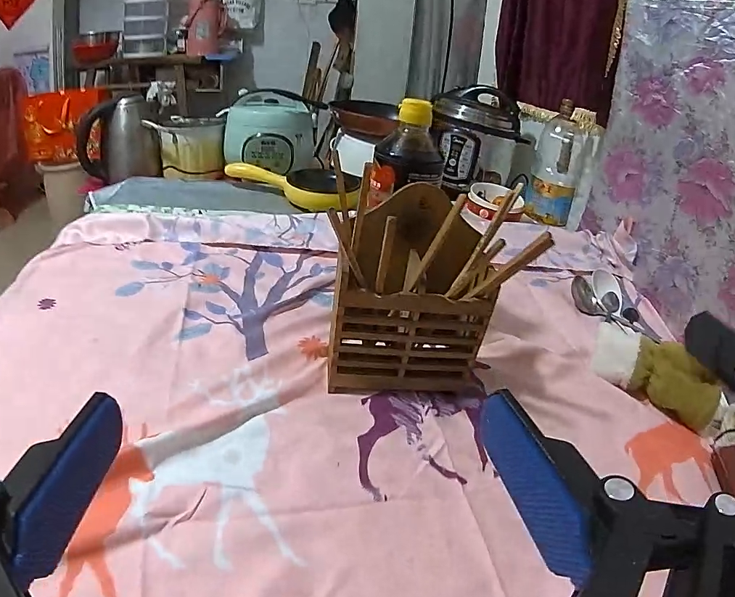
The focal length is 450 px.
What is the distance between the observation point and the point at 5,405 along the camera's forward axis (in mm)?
312

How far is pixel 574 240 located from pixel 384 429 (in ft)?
2.026

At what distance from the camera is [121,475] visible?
29.6 centimetres

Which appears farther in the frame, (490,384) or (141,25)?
(141,25)

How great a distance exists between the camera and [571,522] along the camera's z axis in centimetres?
7.4

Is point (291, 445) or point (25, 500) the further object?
point (291, 445)

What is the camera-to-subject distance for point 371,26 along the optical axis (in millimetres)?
2044

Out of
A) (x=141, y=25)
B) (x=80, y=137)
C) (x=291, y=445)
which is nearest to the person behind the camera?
(x=291, y=445)

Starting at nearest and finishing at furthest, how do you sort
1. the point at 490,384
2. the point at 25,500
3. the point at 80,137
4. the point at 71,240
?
1. the point at 25,500
2. the point at 490,384
3. the point at 71,240
4. the point at 80,137

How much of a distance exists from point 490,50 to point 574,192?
2.273 ft

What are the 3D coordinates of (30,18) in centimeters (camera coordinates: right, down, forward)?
(-170.0, -145.5, 146.8)

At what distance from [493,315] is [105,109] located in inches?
36.99

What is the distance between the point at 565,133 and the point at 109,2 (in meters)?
2.438

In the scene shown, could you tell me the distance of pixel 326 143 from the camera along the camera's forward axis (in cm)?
104.4

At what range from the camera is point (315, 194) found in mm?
801

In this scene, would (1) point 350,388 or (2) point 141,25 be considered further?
(2) point 141,25

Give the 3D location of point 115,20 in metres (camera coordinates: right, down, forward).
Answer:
(-1.367, -1.561, 1.844)

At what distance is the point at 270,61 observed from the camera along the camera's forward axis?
7.252 ft

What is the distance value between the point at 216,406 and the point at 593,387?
16.01 inches

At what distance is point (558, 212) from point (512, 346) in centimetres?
49.3

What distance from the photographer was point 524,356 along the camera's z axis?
20.03 inches

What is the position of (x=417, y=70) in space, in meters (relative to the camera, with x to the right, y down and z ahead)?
(0.306, -1.231, 2.201)

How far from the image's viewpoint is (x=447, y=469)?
36.7 cm
